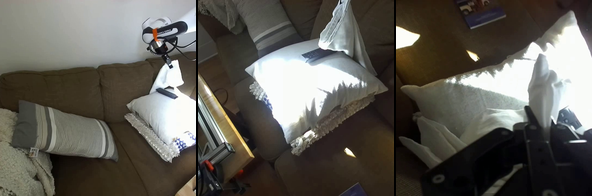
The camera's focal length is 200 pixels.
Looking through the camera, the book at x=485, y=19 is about 77.1 cm away.
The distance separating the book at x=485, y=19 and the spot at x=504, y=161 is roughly 73.4 cm.
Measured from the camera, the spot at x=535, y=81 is 15.9 cm away.
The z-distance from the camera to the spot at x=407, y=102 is 56.9 cm.
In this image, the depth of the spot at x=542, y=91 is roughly 15.2 cm.
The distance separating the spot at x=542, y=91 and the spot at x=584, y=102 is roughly 30.3 cm.
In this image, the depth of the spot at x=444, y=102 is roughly 38.8 cm.
